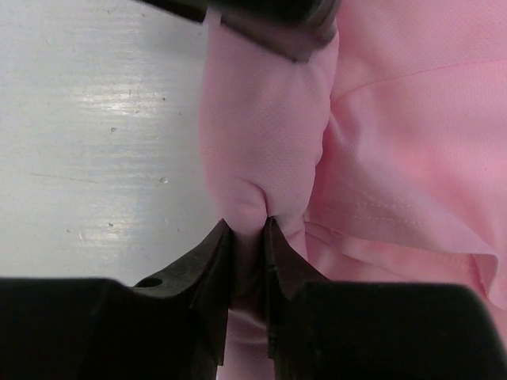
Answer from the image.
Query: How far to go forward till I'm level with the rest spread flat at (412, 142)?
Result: 3.1 cm
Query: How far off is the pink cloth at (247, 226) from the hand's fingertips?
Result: 1.9 cm
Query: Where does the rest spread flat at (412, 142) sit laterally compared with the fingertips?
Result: Right: 7.8 cm
